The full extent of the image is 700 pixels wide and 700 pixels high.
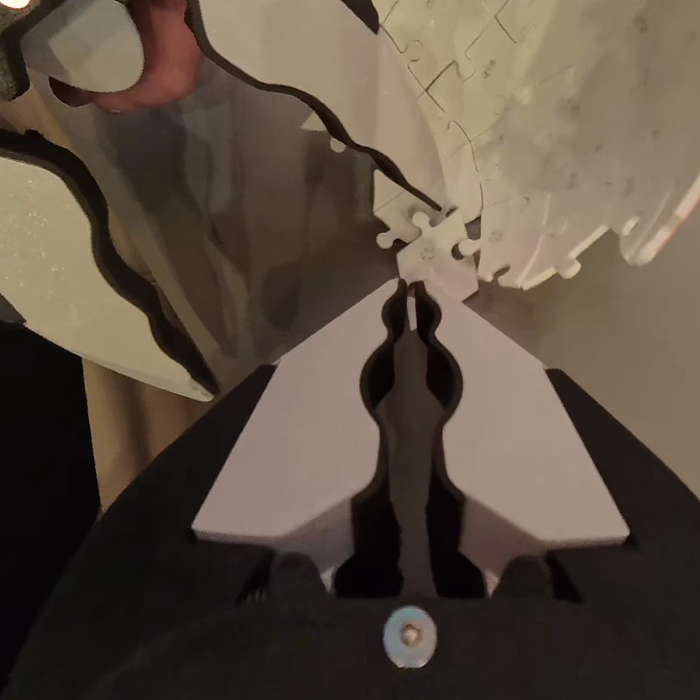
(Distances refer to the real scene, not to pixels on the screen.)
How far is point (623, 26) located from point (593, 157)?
0.091 ft

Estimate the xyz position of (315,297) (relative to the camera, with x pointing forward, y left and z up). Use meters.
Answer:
(0.174, 0.011, 0.021)

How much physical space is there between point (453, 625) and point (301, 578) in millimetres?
20

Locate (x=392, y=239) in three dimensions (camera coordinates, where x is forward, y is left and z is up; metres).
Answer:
(0.157, -0.017, 0.040)

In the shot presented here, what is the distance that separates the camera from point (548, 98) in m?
0.118

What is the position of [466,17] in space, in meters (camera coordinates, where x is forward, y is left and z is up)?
(0.122, -0.034, 0.096)

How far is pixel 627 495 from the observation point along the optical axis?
0.066 metres

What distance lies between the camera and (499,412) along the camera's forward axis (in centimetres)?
8.2

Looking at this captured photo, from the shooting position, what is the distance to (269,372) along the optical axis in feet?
0.317

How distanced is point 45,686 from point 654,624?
0.226 ft

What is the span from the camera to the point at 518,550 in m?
0.064

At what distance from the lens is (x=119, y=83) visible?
117 mm

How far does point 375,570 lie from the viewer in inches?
6.20

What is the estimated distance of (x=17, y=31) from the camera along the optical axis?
92 mm

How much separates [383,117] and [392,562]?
0.138m

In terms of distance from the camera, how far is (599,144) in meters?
0.101
